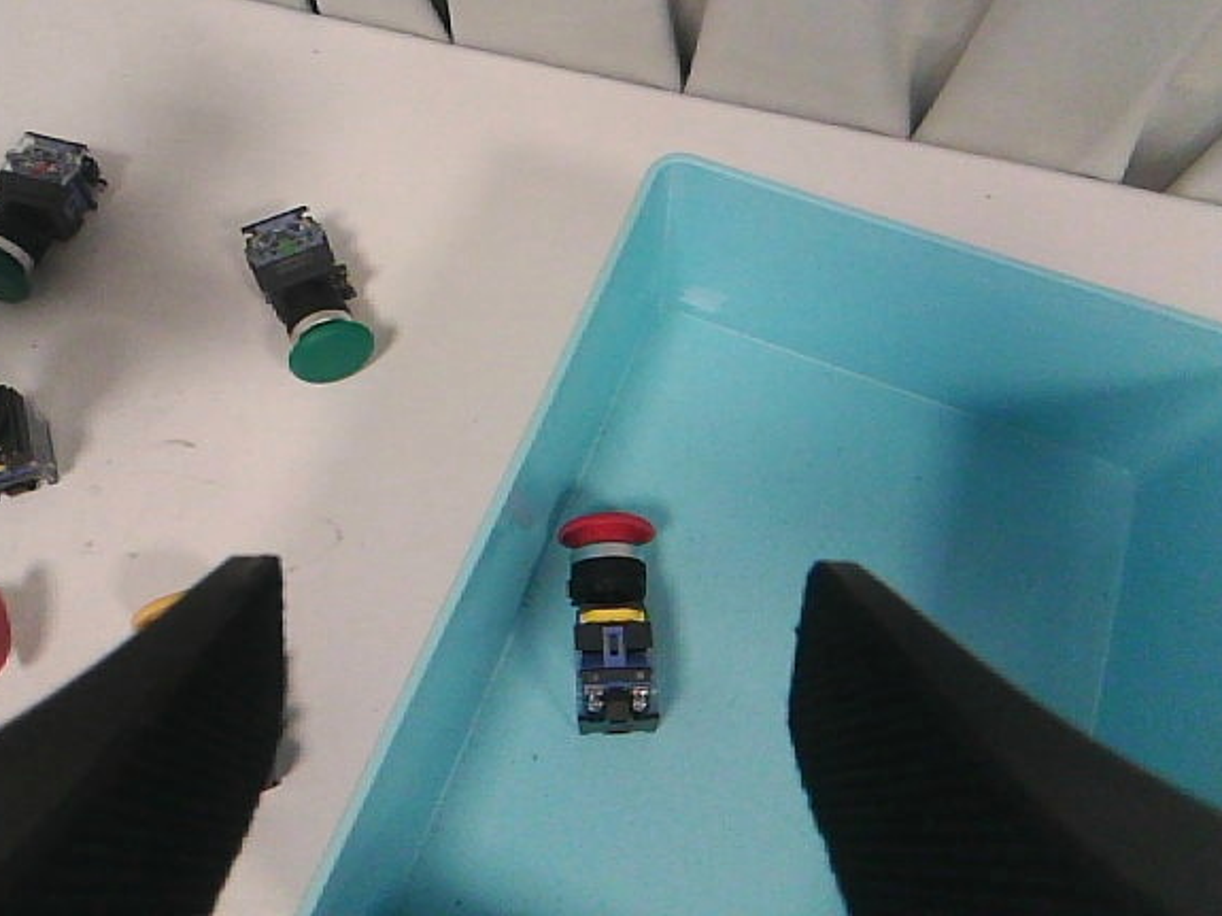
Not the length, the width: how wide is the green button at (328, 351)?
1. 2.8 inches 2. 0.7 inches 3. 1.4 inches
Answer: 3
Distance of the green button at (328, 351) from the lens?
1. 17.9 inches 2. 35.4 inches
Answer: 1
